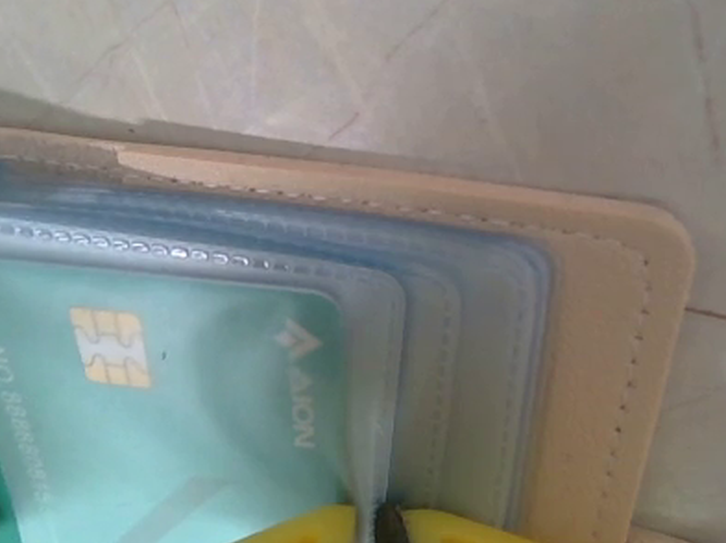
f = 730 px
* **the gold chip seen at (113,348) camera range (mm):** 81
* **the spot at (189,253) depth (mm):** 74
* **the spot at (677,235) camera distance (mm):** 65
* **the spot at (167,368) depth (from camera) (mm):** 81
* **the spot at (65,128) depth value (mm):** 82
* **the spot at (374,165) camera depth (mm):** 72
